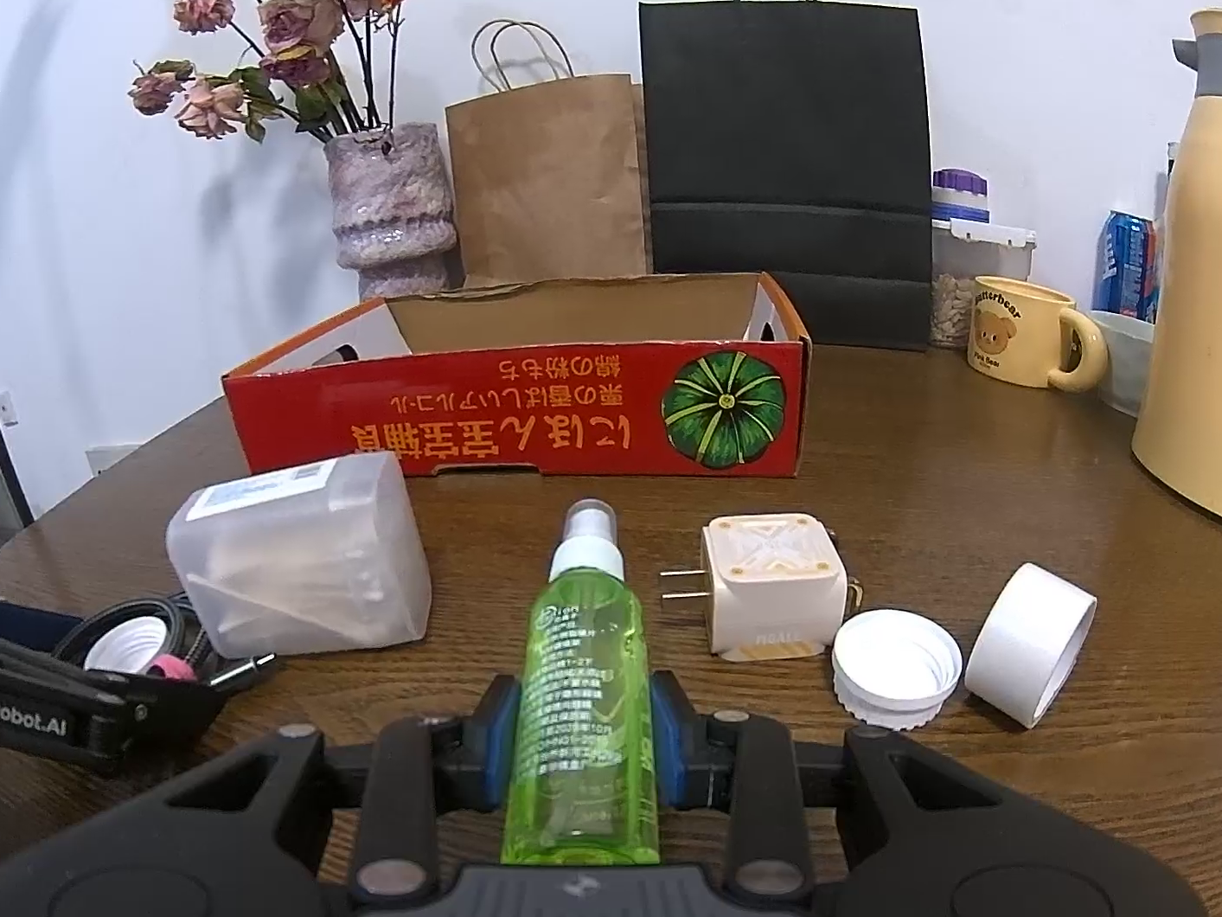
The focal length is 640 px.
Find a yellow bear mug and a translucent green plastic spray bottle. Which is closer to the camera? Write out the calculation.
Yellow bear mug: pixel (1015, 332), depth ~ 41.0 cm
Translucent green plastic spray bottle: pixel (583, 691), depth ~ 11.9 cm
Comparison: 11.9 < 41.0
Closer: translucent green plastic spray bottle
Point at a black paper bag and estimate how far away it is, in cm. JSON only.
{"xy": [786, 172], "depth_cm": 47.1}
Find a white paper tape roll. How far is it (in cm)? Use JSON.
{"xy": [1028, 644], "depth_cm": 14.4}
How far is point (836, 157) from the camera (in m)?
0.451
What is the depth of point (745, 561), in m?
0.197
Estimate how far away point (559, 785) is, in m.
0.103
